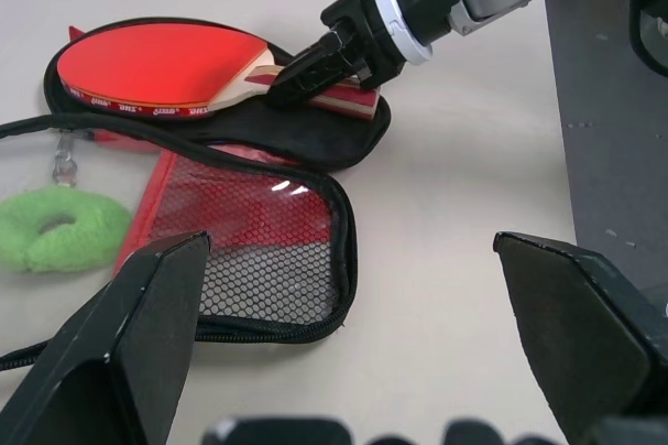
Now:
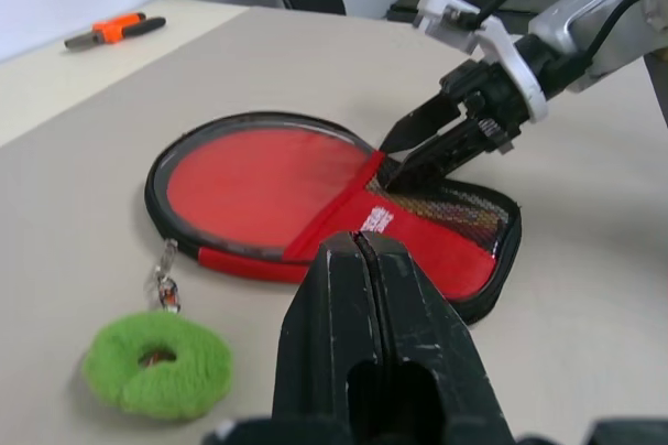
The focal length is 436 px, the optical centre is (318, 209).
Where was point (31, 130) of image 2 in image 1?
out of view
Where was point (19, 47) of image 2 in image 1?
out of view
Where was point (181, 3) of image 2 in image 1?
out of view
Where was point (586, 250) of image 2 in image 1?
[456, 123]
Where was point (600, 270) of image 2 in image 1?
[465, 138]
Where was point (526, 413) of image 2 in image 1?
[384, 246]
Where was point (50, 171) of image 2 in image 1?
out of view
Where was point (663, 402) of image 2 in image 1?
[496, 232]
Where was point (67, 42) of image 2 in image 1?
out of view
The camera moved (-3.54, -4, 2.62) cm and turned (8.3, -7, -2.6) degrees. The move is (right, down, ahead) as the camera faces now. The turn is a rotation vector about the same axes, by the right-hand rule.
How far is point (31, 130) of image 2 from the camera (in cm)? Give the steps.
Same point in image 1: out of view, so can't triangulate
Depth by eye ≈ 41.7 cm
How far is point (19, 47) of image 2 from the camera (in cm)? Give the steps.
Same point in image 1: out of view, so can't triangulate
Depth by eye ≈ 58.2 cm
